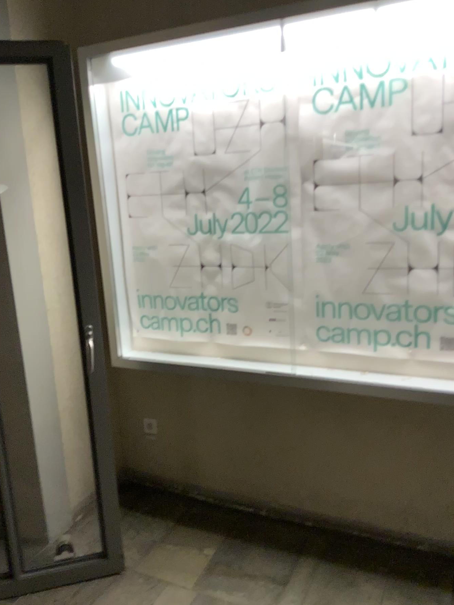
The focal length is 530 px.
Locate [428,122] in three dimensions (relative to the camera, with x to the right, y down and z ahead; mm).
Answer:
(740, -662, 1932)

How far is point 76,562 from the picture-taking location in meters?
2.22

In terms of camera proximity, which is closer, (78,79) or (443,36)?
(443,36)

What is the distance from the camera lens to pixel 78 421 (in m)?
2.66

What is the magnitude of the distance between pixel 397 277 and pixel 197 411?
3.94 feet

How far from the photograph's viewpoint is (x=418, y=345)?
213 cm

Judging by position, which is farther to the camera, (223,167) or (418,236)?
(223,167)

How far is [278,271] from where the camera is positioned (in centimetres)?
231

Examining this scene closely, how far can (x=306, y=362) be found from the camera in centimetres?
235

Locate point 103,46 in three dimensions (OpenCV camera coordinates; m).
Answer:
(-0.55, -1.14, 2.32)

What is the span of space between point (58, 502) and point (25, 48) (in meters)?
1.97

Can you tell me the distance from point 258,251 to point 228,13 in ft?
3.30

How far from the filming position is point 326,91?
6.78ft

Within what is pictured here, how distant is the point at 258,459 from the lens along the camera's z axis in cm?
259

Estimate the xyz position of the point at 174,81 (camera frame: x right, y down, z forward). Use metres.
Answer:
(-0.22, -0.95, 2.27)

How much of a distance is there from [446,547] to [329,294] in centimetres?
118

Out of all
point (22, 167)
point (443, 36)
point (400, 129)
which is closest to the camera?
point (443, 36)

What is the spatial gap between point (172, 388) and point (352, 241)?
1.20m

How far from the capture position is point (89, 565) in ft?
7.31

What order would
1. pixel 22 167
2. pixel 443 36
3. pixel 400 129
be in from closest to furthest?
pixel 443 36 < pixel 400 129 < pixel 22 167

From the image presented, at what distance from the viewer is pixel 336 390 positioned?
2305 millimetres

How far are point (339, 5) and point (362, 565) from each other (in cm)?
222
